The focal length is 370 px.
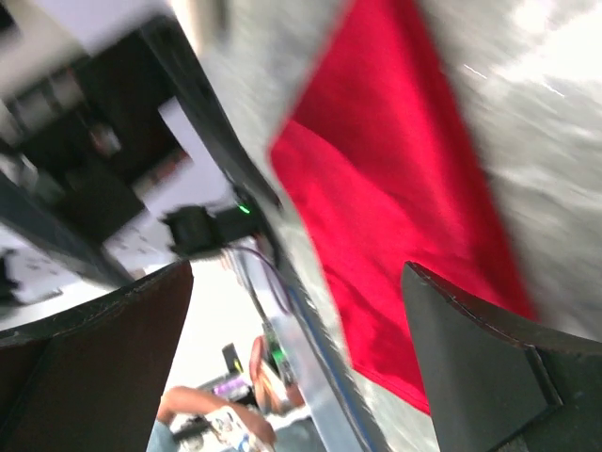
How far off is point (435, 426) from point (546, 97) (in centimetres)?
10.3

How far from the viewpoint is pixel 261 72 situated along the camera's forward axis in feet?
1.123

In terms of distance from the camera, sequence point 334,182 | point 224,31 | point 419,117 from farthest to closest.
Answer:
point 224,31 > point 334,182 > point 419,117

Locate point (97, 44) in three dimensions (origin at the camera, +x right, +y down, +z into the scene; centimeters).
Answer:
(-11.0, -9.3, 19.0)

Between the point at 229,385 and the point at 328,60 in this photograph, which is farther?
the point at 229,385

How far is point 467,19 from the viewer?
121 mm

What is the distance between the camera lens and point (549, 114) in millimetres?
106

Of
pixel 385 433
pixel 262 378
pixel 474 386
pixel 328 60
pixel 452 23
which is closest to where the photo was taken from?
pixel 474 386

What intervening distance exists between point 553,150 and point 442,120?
0.043 meters

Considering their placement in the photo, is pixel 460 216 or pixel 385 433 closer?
pixel 460 216

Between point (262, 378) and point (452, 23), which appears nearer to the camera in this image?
point (452, 23)

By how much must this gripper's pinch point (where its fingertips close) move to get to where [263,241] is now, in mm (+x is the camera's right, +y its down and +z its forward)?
(-65, 10, 441)

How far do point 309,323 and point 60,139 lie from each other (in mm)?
390

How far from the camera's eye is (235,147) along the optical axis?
21.9cm

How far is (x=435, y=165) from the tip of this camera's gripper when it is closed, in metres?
0.071

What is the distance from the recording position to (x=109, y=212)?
233 mm

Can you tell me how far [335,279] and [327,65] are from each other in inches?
7.49

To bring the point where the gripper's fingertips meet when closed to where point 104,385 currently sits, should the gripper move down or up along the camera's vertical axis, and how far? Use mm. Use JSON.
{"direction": "down", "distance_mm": 20}

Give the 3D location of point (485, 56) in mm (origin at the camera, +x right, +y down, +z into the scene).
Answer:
(58, -54, 119)

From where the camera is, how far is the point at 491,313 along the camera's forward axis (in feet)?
0.298

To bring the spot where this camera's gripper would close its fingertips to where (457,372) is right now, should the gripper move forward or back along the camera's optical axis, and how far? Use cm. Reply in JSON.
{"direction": "back", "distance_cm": 5.5}

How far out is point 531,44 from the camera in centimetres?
10.4

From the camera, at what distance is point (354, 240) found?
0.272m

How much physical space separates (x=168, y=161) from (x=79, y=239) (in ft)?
0.279

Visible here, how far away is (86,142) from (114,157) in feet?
0.058

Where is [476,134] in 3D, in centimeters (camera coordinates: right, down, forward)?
(6.1, -3.3, 13.4)

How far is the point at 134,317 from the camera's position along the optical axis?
102 millimetres
